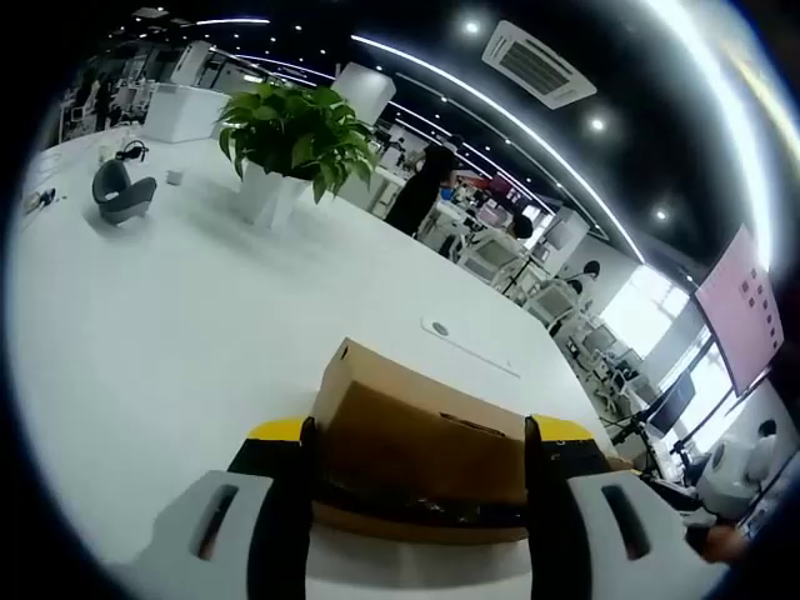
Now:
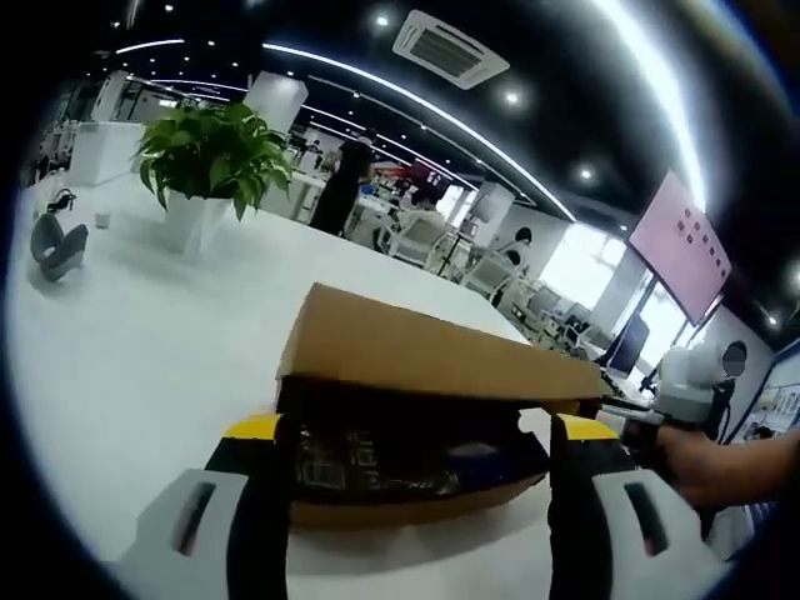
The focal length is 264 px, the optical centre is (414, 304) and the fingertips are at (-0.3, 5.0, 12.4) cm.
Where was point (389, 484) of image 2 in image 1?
[406, 501]
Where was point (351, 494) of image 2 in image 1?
[371, 503]
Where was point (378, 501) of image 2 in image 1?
[394, 516]
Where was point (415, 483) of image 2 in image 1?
[434, 505]
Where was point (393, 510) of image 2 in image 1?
[407, 527]
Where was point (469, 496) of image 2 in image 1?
[480, 530]
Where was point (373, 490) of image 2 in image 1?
[391, 503]
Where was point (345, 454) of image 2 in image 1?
[371, 461]
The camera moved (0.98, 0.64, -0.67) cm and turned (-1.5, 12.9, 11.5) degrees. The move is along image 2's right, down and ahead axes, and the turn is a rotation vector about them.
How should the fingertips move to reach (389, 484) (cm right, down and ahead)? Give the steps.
In image 1: (406, 501)
Lens distortion: too large to triangulate
Depth by eye ≈ 17.5 cm
Right of the camera ≈ -2.0 cm
Down from the camera ≈ 14.4 cm
From the fingertips = (right, down, depth) − fingertips = (-2.0, 14.4, 17.5) − (-0.3, 5.0, 12.4) = (-1.7, 9.4, 5.1) cm
Between the fingers? no
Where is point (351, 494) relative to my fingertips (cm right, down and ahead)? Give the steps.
In image 1: (371, 503)
Lens distortion: too large to triangulate
Depth by eye ≈ 15.0 cm
Right of the camera ≈ -4.5 cm
Down from the camera ≈ 13.7 cm
From the fingertips = (right, down, depth) − fingertips = (-4.5, 13.7, 15.0) − (-0.3, 5.0, 12.4) = (-4.2, 8.7, 2.6) cm
Between the fingers? no
